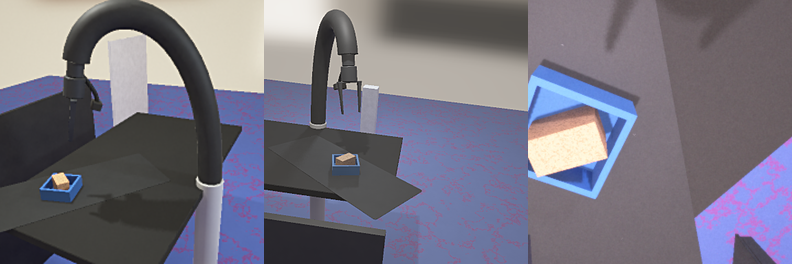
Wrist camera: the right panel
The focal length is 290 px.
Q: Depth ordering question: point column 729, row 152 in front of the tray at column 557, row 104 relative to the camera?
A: No
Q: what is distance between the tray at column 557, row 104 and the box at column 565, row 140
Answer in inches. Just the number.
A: 2.2
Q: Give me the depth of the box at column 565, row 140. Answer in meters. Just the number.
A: 0.255
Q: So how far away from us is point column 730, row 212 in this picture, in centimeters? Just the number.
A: 149.9
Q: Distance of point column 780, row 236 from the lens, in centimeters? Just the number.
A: 162.4
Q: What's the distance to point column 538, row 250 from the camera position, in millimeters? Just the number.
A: 375
